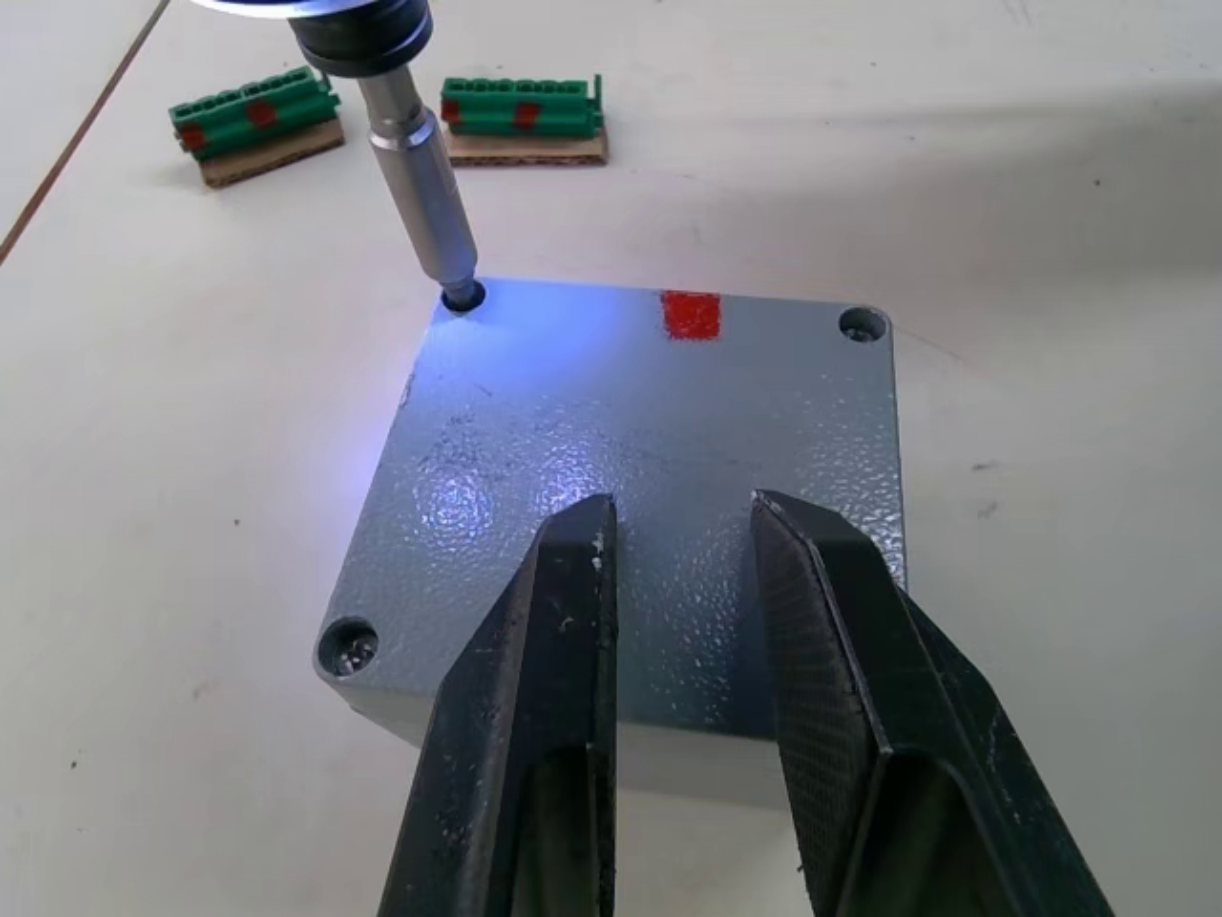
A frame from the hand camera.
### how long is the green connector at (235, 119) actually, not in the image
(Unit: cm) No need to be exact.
5 cm

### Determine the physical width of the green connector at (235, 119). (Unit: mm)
17 mm

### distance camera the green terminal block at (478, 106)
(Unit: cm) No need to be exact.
22 cm

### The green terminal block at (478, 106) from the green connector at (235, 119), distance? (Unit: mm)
71 mm

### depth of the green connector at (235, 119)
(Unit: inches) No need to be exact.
9 in

